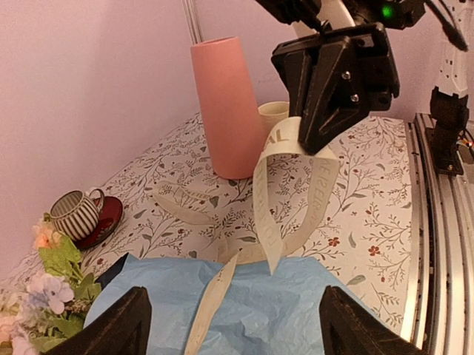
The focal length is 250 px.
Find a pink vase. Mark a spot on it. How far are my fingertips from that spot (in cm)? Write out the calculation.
Where the fingertips would meet: pixel (235, 301), depth ≈ 9.4 cm
Pink vase: pixel (234, 131), depth ≈ 45.8 cm
Ahead = object depth - fingertip depth = 45.8 - 9.4 = 36.4 cm
Right of the fingertips ≈ -0.1 cm
Down from the fingertips ≈ -13.0 cm
Distance = sqrt(ahead^2 + right^2 + down^2) = sqrt(36.4^2 + (-0.1)^2 + (-13.0)^2) = 38.7 cm
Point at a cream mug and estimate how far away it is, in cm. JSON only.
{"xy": [75, 214], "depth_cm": 40.4}
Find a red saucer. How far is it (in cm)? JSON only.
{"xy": [112, 211], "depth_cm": 49.5}
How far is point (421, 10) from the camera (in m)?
0.186
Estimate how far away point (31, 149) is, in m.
0.439
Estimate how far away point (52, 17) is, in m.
0.406
